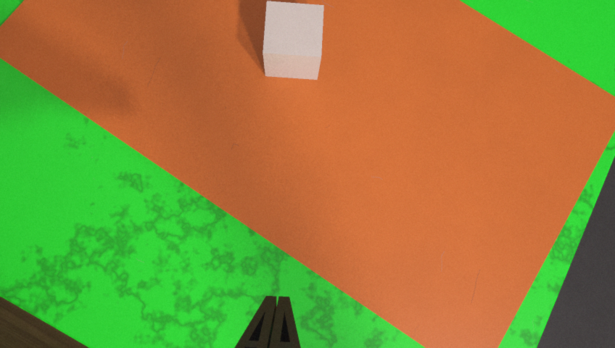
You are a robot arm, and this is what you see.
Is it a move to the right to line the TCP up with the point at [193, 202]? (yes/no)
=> no
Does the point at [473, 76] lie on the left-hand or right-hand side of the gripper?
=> right
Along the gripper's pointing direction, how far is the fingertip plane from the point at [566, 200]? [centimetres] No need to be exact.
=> 21 centimetres
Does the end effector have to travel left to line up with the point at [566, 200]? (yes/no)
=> no
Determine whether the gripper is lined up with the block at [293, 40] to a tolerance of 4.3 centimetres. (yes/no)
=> no
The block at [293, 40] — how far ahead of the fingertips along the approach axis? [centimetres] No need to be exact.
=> 20 centimetres
